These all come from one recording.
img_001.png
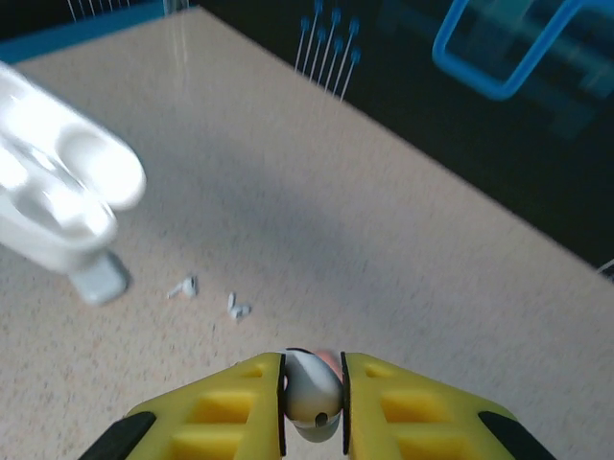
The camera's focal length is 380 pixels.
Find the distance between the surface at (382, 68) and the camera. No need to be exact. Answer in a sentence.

It's roughly 601 millimeters from the lens.

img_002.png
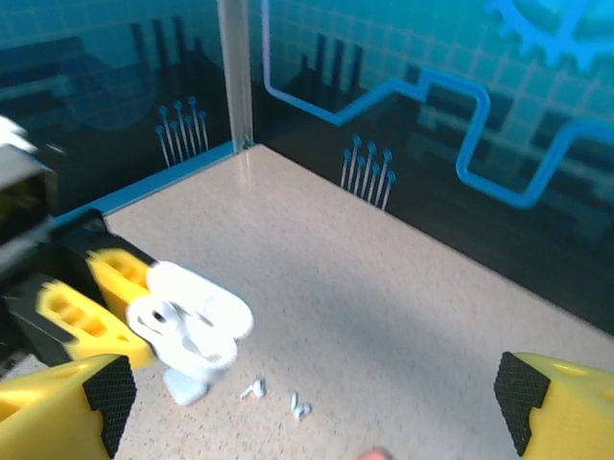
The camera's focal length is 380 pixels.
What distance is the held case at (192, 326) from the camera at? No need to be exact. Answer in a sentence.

It's roughly 198 millimeters from the lens.

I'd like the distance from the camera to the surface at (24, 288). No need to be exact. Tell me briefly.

196 millimeters or so.

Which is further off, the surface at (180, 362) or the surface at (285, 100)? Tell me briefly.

the surface at (285, 100)

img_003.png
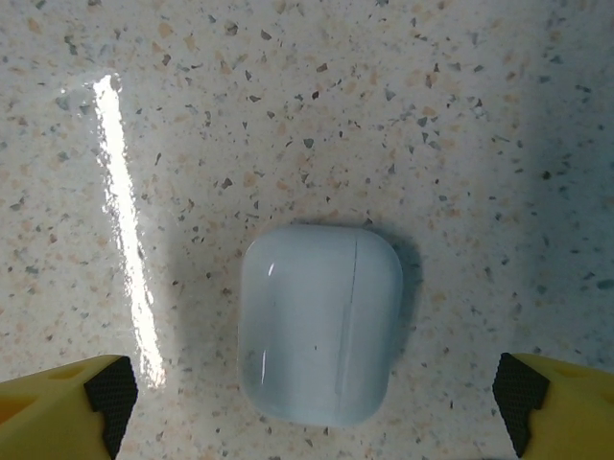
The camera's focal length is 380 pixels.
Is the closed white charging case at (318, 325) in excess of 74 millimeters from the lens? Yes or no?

yes

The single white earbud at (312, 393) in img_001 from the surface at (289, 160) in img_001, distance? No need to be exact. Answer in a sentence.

It's about 510 millimeters.

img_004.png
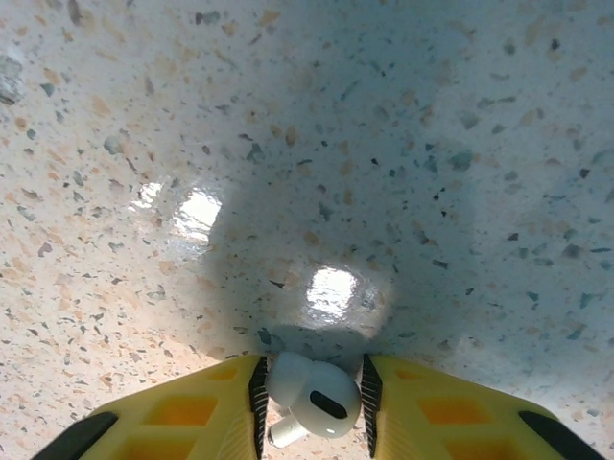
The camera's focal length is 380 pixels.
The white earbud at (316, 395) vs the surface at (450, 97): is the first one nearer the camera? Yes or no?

no

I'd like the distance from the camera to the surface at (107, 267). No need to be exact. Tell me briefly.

Maybe 85 millimeters.

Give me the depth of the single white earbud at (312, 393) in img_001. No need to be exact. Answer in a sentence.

I'd estimate 83 millimeters.

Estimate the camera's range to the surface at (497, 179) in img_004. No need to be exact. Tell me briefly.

Roughly 66 millimeters from the viewpoint.

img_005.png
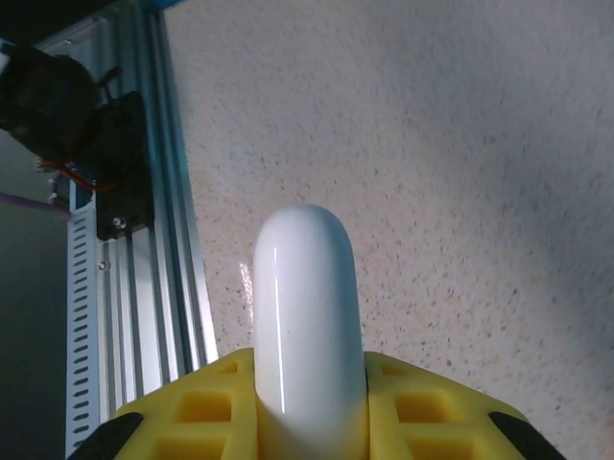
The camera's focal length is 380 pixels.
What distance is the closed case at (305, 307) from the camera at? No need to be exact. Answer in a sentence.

I'd say 69 millimeters.

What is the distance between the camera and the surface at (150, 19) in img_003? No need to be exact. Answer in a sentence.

I'd estimate 99 millimeters.

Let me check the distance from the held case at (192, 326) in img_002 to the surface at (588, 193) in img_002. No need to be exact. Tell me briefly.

Close to 560 millimeters.

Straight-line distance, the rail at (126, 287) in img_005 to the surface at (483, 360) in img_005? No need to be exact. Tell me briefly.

Straight line: 346 millimeters.

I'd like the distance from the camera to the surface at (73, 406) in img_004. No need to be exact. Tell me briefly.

113 millimeters.

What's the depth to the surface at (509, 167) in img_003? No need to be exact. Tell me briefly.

Around 107 millimeters.

